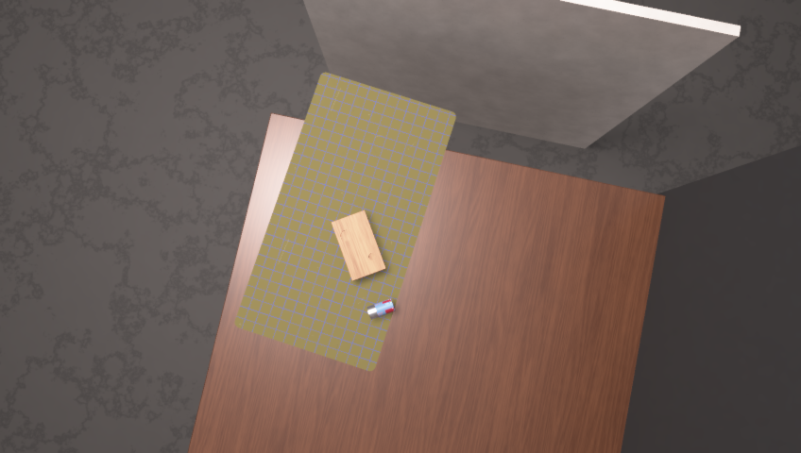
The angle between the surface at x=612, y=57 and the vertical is 0°.
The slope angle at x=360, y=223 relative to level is 0°.
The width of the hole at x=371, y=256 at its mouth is 1.3 cm.
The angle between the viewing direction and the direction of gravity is 5°.
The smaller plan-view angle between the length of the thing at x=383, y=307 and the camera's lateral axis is 19°.
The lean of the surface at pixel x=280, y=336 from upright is 89°.
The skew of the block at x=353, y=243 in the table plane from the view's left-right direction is 70°.
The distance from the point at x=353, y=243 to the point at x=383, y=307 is 13.6 cm.
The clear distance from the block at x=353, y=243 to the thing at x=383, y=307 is 5.7 cm.
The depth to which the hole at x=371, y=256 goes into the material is 0.6 cm.
